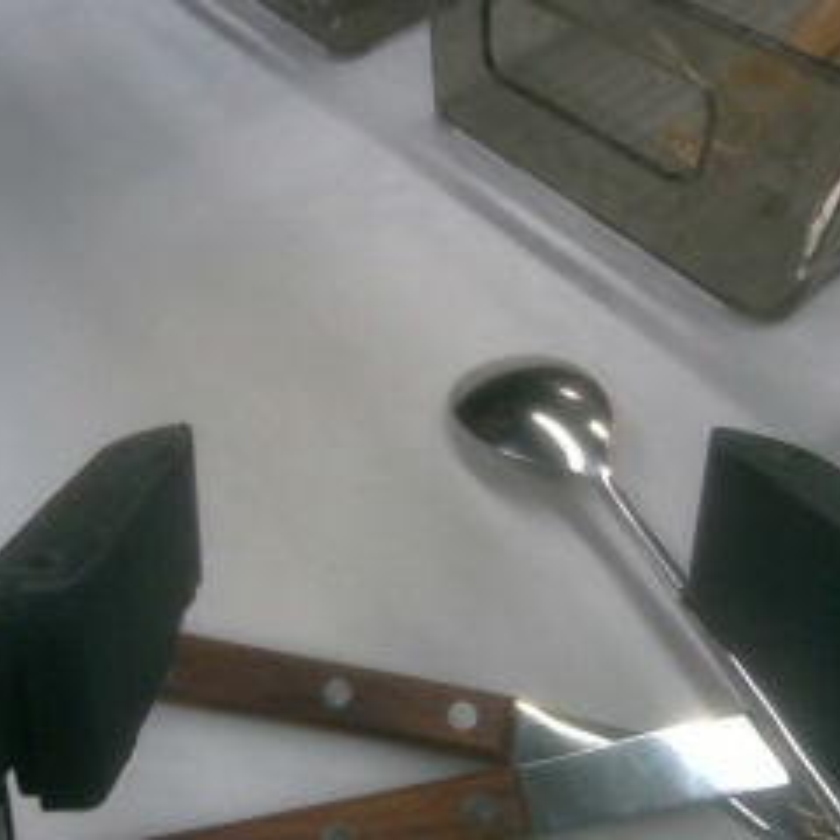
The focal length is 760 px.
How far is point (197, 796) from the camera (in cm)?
16.2
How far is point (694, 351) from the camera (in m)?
0.21
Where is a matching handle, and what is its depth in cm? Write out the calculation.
Position in the image: (239, 677)
Opposite edges: (336, 727), (348, 666)
Size in the image = sqrt((348 - 336)^2 + (727 - 666)^2) = 62 px
True size ≈ 1.3 cm
Depth = focal length * true size / size in the image = 760 * 1.3 / 62 = 15.9 cm
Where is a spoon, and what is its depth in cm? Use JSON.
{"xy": [530, 404], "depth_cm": 19.7}
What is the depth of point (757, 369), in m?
0.21
